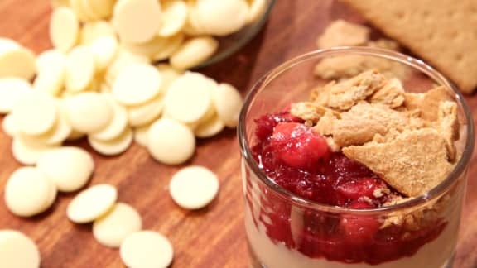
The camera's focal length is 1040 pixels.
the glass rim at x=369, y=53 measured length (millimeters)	73
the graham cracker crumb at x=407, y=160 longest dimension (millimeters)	33
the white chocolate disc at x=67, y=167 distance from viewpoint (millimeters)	420
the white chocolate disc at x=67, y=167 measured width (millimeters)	23
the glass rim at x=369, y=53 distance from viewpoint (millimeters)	346
